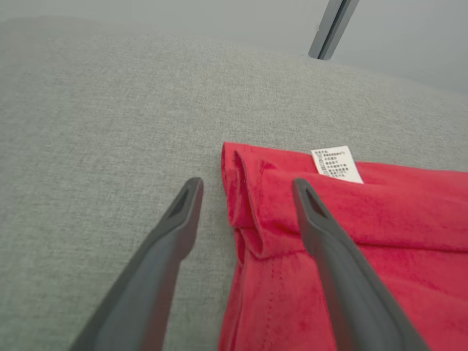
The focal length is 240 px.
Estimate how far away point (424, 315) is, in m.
0.118
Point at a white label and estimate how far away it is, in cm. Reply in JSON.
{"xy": [335, 165], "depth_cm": 15.6}
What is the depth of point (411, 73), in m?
0.650
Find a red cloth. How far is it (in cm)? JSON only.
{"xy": [458, 233], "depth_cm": 14.6}
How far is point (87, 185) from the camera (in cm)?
13.8
